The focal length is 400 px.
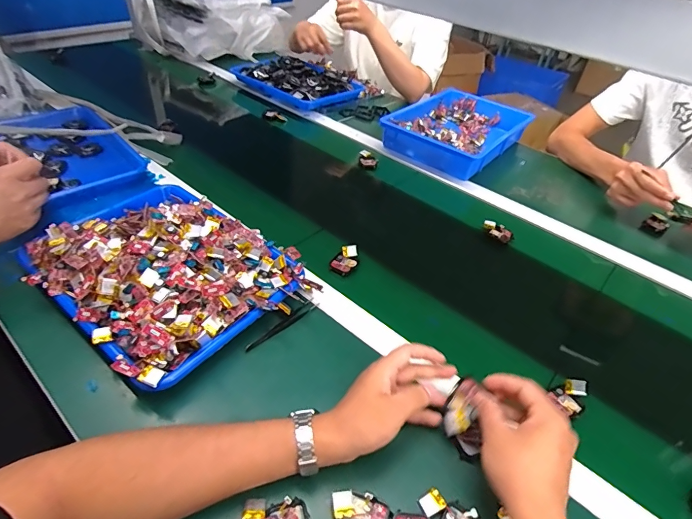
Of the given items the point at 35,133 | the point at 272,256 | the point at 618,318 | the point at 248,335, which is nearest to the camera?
the point at 248,335

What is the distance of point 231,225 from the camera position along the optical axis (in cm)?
60.2

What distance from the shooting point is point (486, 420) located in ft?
1.223

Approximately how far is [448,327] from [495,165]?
1.821 ft

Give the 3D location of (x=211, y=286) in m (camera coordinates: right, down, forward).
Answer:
(-0.159, 0.032, 0.475)

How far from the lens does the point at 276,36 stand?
1323 mm

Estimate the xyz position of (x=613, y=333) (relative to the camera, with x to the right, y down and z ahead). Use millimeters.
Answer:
(693, 192, 1046)

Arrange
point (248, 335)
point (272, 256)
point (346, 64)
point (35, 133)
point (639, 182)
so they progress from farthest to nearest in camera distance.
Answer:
point (346, 64), point (35, 133), point (639, 182), point (272, 256), point (248, 335)

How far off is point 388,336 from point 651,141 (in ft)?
2.732

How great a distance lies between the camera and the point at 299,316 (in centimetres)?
53.8

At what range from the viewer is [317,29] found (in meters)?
1.109

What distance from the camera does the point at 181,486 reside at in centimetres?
33.8

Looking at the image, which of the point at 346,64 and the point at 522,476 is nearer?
the point at 522,476

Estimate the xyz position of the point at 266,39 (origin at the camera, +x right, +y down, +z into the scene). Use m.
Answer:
(-0.253, -0.702, 1.286)

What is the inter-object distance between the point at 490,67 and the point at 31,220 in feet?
8.405

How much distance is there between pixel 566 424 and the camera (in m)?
0.343

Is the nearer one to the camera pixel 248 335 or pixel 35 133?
pixel 248 335

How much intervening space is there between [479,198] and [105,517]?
2.508ft

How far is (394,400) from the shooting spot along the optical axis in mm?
377

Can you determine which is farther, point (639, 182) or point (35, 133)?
point (35, 133)

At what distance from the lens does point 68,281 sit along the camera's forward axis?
1.617 ft

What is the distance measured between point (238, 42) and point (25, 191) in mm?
912

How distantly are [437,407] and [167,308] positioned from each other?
12.67 inches
